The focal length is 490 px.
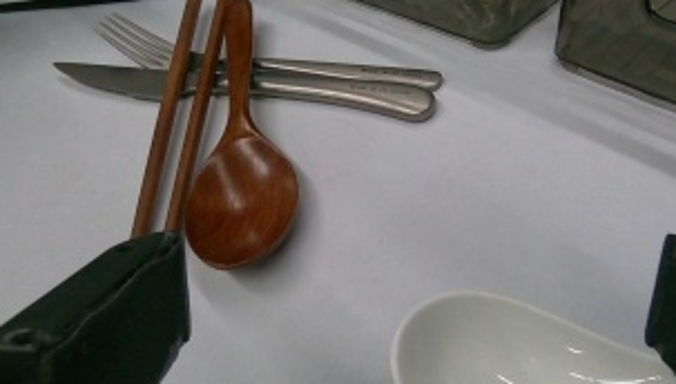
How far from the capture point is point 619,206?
0.499 feet

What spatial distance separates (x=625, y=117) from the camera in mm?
177

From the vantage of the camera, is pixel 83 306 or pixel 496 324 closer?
pixel 83 306

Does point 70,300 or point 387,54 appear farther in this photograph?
point 387,54

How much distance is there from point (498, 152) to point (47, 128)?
230 millimetres

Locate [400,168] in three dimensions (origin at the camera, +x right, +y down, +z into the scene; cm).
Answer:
(2.4, -0.9, 18.6)

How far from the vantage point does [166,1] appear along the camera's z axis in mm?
345

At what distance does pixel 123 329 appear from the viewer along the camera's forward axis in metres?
0.068

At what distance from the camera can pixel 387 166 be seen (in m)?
0.188

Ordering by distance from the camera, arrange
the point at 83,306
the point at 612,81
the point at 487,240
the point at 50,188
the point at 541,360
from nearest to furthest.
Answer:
the point at 83,306, the point at 541,360, the point at 487,240, the point at 612,81, the point at 50,188

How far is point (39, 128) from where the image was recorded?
0.878 feet

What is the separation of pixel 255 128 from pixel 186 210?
4.7cm

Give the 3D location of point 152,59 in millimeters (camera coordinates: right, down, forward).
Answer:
(-106, -76, 289)

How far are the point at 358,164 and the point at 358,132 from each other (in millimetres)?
19

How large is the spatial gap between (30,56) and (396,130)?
0.877ft

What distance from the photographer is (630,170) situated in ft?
0.526

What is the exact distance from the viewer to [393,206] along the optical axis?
0.174 metres

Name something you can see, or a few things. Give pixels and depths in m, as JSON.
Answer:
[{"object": "white soup spoon", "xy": [529, 380], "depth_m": 0.116}]
